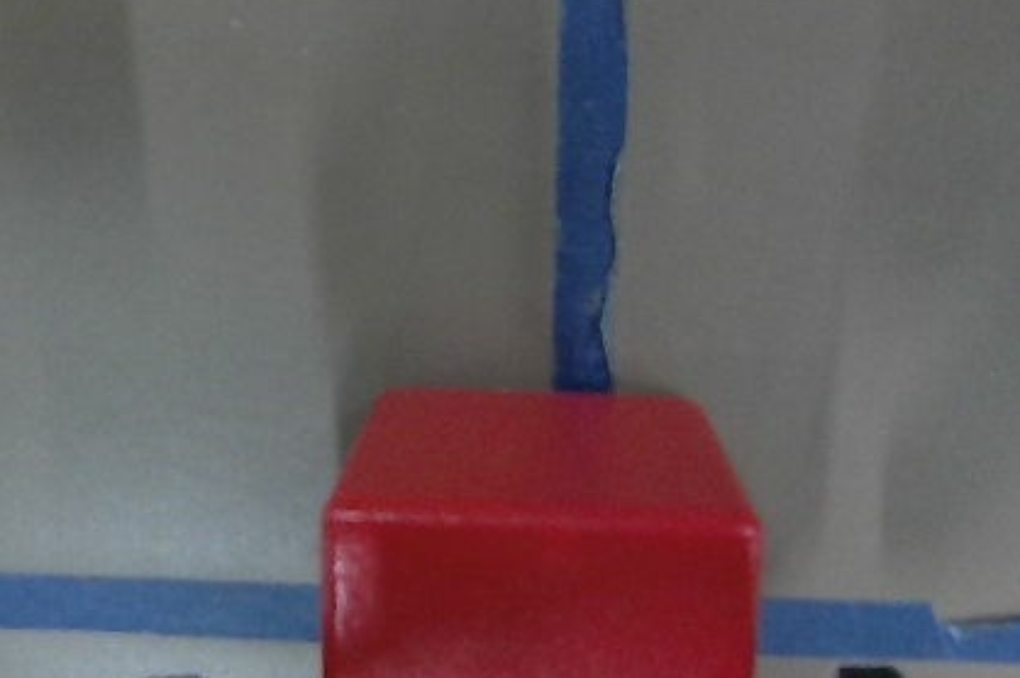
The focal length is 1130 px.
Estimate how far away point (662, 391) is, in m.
0.17
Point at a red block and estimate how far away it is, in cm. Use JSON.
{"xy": [547, 554], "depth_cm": 12.7}
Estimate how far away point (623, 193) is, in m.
0.17
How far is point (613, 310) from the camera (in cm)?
16.9
